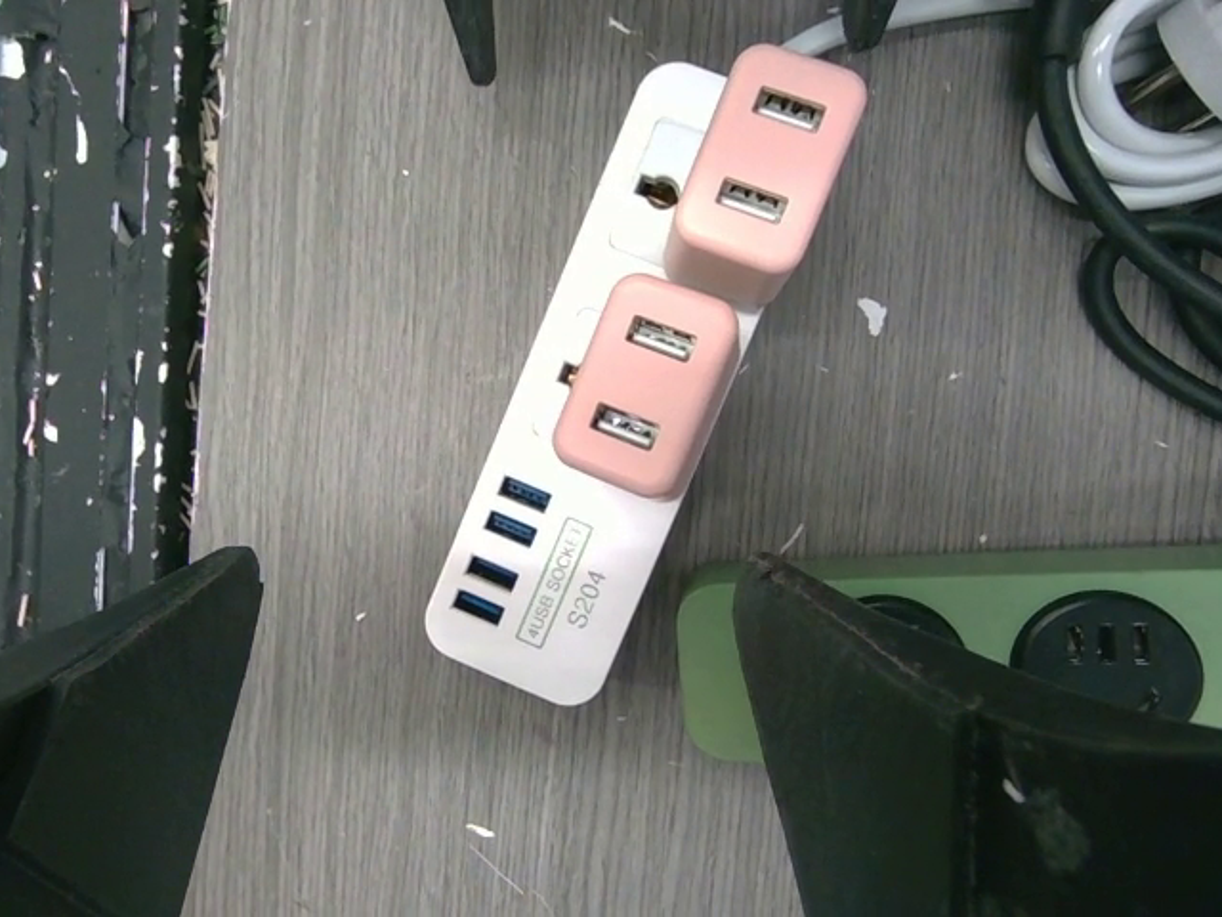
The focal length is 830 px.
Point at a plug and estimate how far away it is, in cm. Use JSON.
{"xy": [770, 153], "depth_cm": 15.2}
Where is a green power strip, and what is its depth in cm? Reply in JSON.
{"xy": [1221, 587], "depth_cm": 17.5}
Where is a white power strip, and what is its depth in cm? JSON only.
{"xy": [541, 583], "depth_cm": 20.7}
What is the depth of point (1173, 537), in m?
0.218
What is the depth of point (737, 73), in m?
0.153
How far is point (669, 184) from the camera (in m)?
0.202
